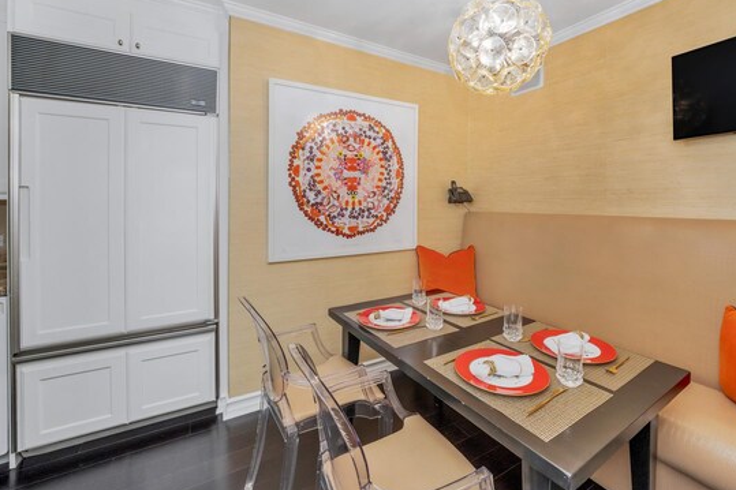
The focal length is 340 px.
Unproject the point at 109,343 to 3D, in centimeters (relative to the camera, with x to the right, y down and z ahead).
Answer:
(-143, 55, 198)

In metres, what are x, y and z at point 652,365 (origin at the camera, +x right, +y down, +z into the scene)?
(1.07, 0.45, 1.27)

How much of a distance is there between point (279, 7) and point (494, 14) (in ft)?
4.75

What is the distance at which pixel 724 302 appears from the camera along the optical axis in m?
1.53

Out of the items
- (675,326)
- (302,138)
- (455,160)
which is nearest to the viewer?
(675,326)

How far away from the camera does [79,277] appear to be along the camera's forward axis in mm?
1912

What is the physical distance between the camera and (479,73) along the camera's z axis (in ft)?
4.71

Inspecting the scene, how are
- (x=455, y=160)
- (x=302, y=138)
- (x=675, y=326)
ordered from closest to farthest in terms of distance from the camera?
1. (x=675, y=326)
2. (x=302, y=138)
3. (x=455, y=160)

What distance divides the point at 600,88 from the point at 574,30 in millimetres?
473

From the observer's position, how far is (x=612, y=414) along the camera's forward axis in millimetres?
996

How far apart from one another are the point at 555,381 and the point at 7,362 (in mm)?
2520

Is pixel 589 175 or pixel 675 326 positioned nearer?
pixel 675 326

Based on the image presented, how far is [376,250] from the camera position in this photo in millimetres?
2707

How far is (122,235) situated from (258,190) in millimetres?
787

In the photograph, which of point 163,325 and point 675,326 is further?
point 163,325

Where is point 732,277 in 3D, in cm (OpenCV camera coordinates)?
(165, 15, 151)

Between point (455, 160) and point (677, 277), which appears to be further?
point (455, 160)

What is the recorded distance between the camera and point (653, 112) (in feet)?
6.26

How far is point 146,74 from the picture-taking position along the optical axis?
2001 millimetres

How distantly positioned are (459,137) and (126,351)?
2.91 meters

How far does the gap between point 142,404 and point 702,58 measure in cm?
356

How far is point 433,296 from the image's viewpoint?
2.24 meters

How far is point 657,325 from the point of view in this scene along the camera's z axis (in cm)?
173
